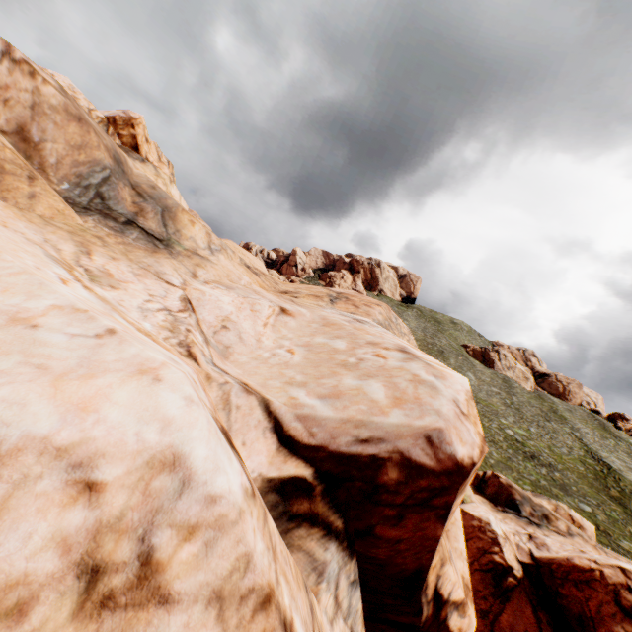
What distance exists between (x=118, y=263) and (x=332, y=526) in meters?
7.51

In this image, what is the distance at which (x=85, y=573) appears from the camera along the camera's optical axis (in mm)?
2262

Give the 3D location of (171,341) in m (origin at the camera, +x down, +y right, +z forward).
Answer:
(0.47, -2.69, 5.88)

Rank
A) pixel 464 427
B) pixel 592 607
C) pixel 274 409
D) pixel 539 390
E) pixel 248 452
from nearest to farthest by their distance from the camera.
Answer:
pixel 248 452 < pixel 274 409 < pixel 464 427 < pixel 592 607 < pixel 539 390

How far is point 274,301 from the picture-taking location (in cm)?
1136

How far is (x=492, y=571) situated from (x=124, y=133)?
1487 inches

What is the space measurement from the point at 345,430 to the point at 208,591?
12.4 feet

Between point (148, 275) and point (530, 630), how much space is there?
23.9m

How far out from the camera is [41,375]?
2.63 m

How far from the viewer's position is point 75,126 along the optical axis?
9.74 m

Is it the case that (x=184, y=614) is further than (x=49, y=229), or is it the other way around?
(x=49, y=229)

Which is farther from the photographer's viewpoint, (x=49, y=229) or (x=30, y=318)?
(x=49, y=229)

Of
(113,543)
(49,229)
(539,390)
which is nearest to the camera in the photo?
(113,543)

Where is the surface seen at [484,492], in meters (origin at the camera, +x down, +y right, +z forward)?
(15.86, 15.15, 28.44)

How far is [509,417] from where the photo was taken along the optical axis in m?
51.0

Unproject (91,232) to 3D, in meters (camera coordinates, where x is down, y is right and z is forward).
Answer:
(-2.24, -6.02, 8.47)

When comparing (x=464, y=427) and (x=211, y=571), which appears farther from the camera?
(x=464, y=427)

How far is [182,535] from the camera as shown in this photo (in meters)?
2.72

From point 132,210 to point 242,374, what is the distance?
7719mm

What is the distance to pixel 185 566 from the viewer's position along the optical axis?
2.66 meters

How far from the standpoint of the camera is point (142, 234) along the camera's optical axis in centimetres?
1000

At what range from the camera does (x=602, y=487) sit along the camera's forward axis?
37.9 m

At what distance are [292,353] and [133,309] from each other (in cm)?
409
